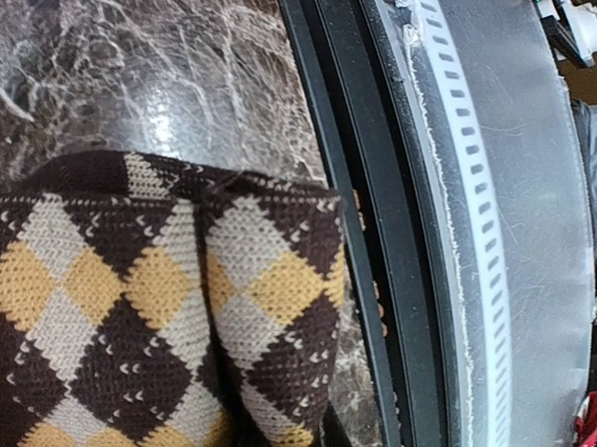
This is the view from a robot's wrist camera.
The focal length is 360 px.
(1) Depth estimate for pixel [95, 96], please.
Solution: 7.9 centimeters from the camera.
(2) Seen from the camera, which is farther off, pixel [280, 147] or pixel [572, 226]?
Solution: Pixel [572, 226] is further.
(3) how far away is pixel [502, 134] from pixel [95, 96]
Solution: ~23.7 centimeters
